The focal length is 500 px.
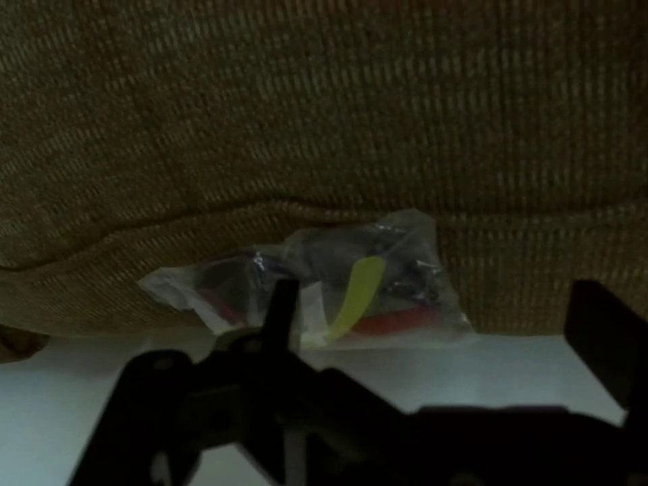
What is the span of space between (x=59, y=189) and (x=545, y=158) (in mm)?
205

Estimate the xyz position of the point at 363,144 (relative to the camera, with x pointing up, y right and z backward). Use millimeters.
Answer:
(35, 14, -176)

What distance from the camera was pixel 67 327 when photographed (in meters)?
0.309

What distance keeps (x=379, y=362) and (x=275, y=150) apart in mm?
229

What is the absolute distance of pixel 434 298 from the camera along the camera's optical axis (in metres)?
0.201

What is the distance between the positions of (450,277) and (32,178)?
19.1 cm

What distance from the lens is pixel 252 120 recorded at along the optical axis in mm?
184

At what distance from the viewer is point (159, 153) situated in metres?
0.207

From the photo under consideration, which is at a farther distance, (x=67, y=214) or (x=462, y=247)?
(x=67, y=214)

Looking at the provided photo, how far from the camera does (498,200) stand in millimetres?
175

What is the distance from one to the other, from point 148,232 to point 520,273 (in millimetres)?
163

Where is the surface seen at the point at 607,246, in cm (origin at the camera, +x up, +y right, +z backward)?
(-0.1, 10.2, -17.6)

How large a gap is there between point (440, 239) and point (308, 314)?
68mm

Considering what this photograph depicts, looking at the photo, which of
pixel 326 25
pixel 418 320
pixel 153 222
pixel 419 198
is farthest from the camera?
pixel 153 222

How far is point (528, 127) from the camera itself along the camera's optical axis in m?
0.158

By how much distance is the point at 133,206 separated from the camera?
0.225 m

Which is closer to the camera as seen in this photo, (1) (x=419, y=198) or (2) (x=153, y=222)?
(1) (x=419, y=198)

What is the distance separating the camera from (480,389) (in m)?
0.339

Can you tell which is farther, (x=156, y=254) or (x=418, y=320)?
(x=156, y=254)

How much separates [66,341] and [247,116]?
388mm

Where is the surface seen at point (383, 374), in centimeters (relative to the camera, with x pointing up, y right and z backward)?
(-9.8, 4.4, -36.6)

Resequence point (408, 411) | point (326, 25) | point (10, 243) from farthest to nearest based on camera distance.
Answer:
point (408, 411) > point (10, 243) > point (326, 25)

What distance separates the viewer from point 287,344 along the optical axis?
0.400 feet
